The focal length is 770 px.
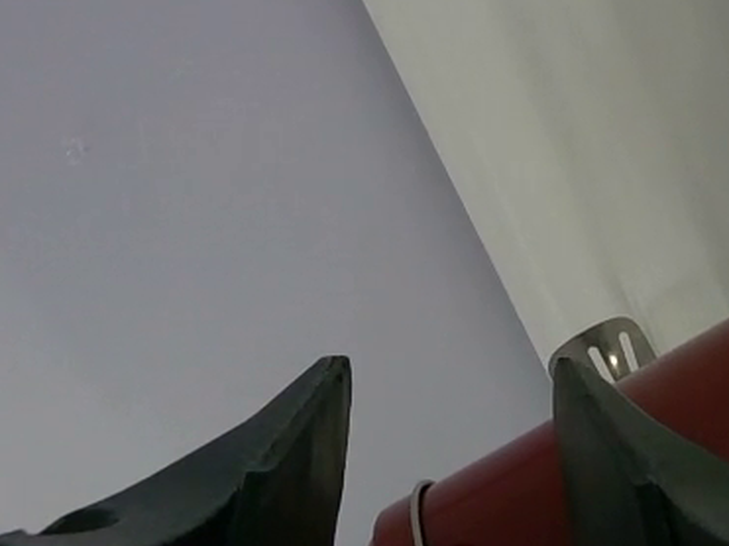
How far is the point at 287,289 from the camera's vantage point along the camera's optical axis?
0.749m

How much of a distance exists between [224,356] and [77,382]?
5.29 inches

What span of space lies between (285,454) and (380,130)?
638 millimetres

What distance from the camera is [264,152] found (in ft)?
2.333

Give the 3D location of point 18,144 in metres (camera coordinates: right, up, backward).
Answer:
(-0.291, 0.109, -0.688)

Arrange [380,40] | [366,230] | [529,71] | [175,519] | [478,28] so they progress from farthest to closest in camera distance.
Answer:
[366,230] > [380,40] > [478,28] > [529,71] > [175,519]

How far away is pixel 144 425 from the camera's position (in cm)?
77.0

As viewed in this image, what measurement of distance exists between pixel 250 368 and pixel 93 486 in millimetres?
190

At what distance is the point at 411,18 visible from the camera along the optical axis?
47.1cm

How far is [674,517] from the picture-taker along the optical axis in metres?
0.067

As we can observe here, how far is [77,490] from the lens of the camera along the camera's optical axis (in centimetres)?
78.0

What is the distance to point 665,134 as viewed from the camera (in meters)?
0.189

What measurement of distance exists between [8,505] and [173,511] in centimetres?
79.4

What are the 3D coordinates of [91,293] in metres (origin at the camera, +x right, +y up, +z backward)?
(-0.244, -0.018, -0.729)

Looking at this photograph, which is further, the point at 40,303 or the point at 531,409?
the point at 531,409

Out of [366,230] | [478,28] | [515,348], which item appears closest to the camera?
[478,28]

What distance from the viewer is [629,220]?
255mm

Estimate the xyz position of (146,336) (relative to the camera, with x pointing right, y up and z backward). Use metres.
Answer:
(-0.201, -0.059, -0.747)

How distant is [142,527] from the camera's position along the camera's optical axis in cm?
6.9

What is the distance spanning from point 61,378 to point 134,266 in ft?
0.417

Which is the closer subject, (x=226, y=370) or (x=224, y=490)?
(x=224, y=490)

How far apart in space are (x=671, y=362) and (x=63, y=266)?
650 mm
